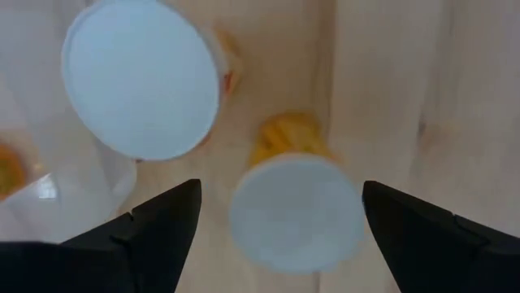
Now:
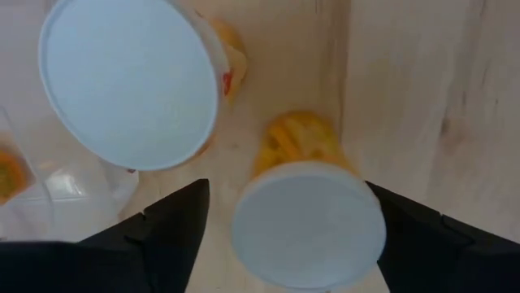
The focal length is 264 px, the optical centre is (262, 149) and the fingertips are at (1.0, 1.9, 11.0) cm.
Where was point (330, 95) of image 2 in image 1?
[319, 98]
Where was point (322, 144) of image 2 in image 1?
[312, 141]
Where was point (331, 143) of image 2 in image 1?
[320, 141]
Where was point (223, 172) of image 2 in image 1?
[218, 169]
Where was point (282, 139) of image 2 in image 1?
[274, 138]
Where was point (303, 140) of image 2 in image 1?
[294, 138]
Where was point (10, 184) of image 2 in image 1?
[9, 181]
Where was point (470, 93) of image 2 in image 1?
[444, 97]
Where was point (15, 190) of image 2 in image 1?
[15, 188]
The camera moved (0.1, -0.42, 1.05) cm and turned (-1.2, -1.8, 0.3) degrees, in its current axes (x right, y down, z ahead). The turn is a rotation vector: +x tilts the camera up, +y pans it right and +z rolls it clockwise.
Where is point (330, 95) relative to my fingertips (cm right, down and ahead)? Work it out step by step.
Same point in image 1: (319, 98)
Lens distortion: small
With the camera's turn undone = (319, 98) rotated by (1.2, 1.8, -0.3) degrees = (328, 92)
Parallax in y = 92 - 95 = -3 px, too small to triangulate
Depth ~ 12.7 cm
Right of the camera = (x - centre x) * depth / focal length = (330 - 262) * 12.7 / 264 = 3.3 cm
Down from the camera = (y - centre y) * depth / focal length = (95 - 149) * 12.7 / 264 = -2.6 cm
From the fingertips = (right, down, depth) - fingertips = (3.3, -2.6, 12.7) - (1.0, 1.9, 11.0) = (2.3, -4.5, 1.7) cm
Would the fingertips close on that exact spot? no
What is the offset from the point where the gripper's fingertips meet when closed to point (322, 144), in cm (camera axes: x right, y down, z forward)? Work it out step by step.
Same point in image 1: (312, 141)
Lens distortion: small
With the camera's turn undone = (312, 141) rotated by (1.2, 1.8, -0.3) degrees = (321, 135)
Parallax in y = 135 - 144 = -9 px, too small to triangulate
Depth ~ 11.6 cm
Right of the camera = (x - centre x) * depth / focal length = (322 - 262) * 11.6 / 264 = 2.6 cm
Down from the camera = (y - centre y) * depth / focal length = (144 - 149) * 11.6 / 264 = -0.2 cm
From the fingertips = (right, down, depth) - fingertips = (2.6, -0.2, 11.6) - (1.0, 1.9, 11.0) = (1.6, -2.1, 0.6) cm
Would the fingertips close on that exact spot? maybe
